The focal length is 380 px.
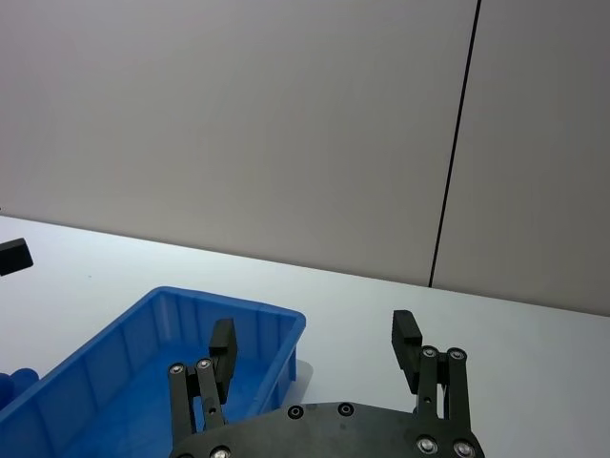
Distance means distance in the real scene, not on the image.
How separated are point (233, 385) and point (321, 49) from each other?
425 millimetres

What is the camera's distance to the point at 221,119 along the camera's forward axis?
573 millimetres

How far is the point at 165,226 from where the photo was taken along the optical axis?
687 mm

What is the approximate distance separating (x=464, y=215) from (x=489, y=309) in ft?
0.442

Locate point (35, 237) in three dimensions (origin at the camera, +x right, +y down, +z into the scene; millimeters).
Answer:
(-496, 14, 688)

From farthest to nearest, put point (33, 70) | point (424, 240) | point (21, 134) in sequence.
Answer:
point (21, 134) → point (33, 70) → point (424, 240)

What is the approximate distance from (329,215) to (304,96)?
17.7 centimetres

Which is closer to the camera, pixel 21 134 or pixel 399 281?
pixel 399 281

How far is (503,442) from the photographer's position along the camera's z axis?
33.4cm

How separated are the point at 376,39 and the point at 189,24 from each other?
10.58 inches

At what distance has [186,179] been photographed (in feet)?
2.077

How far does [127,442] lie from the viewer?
32.4 cm

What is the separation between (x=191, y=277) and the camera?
0.583 meters

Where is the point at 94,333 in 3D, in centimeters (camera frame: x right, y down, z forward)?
(-26.1, 13.0, 46.5)

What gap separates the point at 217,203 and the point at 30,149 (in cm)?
39.5

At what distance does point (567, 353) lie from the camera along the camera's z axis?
437 mm

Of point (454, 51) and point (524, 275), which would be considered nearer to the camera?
point (454, 51)

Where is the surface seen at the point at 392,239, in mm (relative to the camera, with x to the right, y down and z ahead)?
(133, 16, 564)

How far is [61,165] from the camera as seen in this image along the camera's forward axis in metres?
0.699

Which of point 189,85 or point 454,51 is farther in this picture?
point 189,85

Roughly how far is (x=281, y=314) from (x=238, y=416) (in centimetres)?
10.3

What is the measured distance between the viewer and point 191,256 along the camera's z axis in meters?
0.643

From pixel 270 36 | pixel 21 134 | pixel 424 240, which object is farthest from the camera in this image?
pixel 21 134
